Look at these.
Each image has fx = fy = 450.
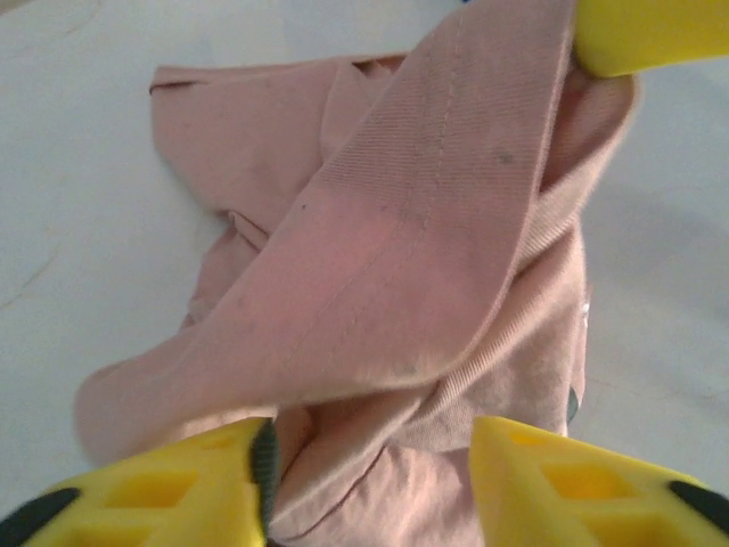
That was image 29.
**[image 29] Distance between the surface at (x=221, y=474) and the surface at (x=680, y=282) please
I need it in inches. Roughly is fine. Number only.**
14

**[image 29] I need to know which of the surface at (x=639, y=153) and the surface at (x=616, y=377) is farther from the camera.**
surface at (x=639, y=153)

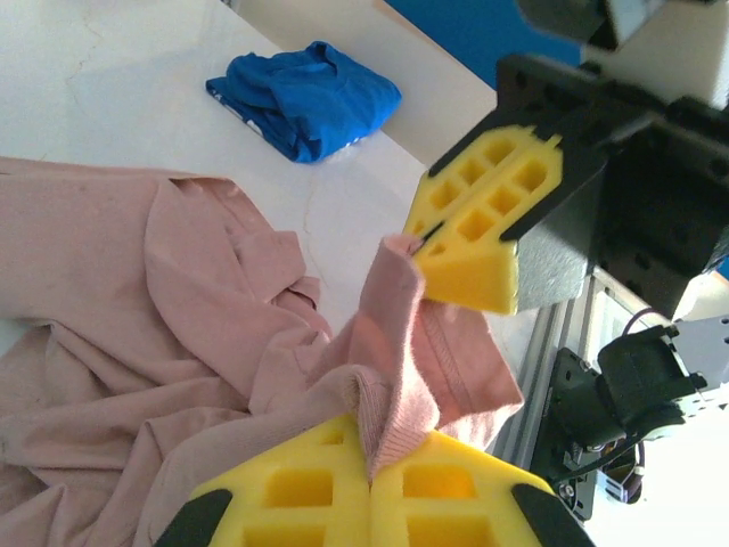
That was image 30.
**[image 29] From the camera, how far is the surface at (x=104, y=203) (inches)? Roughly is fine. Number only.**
13

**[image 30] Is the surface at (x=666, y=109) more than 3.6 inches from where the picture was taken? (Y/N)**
Y

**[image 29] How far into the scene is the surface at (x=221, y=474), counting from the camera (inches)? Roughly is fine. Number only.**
3

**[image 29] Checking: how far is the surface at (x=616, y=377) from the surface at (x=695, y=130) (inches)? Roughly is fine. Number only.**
9

